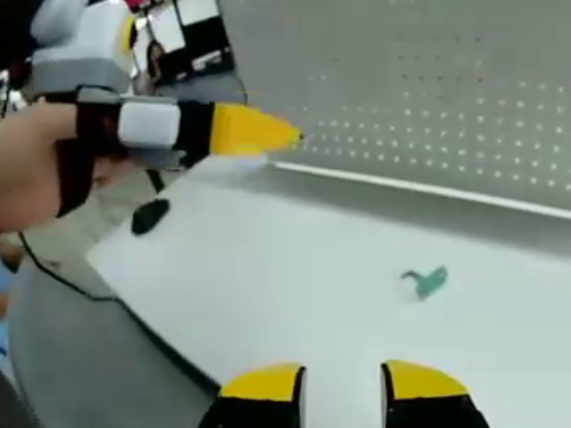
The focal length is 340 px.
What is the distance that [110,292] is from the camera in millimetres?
505

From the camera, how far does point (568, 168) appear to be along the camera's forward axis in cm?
30.4

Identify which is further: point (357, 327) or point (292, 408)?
point (357, 327)

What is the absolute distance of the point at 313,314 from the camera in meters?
0.362

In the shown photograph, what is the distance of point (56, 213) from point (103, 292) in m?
0.369

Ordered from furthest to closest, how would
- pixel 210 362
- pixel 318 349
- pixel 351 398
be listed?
pixel 210 362, pixel 318 349, pixel 351 398

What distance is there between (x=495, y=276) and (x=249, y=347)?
0.935 ft

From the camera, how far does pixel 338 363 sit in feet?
0.989

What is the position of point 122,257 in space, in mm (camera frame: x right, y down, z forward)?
(-308, 81, 578)

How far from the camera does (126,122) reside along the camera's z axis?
0.172 m

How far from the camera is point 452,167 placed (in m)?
0.424

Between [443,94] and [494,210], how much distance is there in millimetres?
176

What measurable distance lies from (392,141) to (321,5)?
0.227 metres

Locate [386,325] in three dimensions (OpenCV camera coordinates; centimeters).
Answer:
(10.0, 11.6, 32.0)

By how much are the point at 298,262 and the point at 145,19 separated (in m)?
6.148

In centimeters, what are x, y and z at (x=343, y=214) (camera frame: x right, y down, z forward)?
(8.5, 0.1, 49.1)

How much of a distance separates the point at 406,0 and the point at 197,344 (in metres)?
0.479

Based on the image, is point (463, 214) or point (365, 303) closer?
point (365, 303)

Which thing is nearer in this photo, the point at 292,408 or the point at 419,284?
the point at 292,408

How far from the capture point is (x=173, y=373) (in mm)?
350

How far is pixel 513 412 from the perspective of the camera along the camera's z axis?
197 millimetres

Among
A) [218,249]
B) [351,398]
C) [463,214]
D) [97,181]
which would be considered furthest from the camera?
[218,249]

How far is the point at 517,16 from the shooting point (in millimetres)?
249
